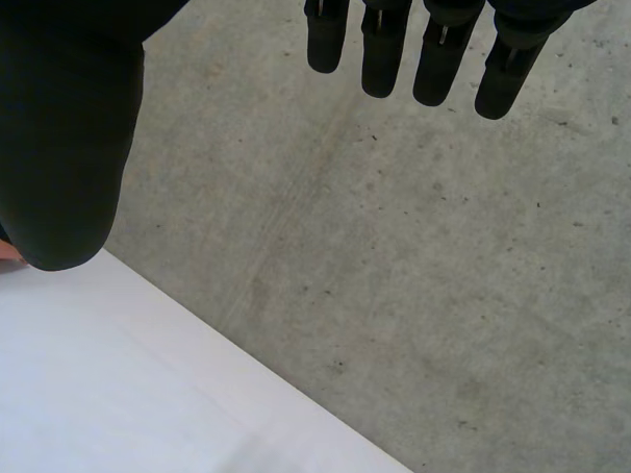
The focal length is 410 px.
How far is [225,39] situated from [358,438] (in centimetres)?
72.6

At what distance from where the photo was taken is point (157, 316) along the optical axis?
2.194ft

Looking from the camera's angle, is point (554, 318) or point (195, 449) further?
point (554, 318)

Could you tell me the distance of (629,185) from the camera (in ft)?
1.866

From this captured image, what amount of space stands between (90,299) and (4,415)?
26.0cm

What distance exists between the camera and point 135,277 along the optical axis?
2.502 ft

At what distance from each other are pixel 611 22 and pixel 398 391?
2.042 ft

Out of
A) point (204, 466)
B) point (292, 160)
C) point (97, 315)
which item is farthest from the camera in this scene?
point (292, 160)

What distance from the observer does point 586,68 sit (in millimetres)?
584

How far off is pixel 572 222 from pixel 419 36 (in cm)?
36.6

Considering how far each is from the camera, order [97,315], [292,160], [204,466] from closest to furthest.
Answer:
[204,466]
[97,315]
[292,160]

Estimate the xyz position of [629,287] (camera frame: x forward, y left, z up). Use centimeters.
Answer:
(56.7, -43.2, -6.9)

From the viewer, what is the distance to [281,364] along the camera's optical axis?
705 millimetres

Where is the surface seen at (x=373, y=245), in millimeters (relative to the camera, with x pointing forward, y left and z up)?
(665, -93, -14)

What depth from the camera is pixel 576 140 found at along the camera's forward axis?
0.587 metres

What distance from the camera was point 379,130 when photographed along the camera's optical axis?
0.665 meters

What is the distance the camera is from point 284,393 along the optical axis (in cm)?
65.9

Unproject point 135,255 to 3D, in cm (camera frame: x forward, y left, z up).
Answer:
(78.9, 34.9, -3.7)

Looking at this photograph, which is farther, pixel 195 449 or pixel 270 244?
pixel 270 244

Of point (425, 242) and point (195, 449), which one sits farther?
point (425, 242)

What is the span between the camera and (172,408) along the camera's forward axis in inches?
18.89

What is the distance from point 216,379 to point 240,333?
0.143 m

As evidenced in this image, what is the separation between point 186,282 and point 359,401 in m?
0.370
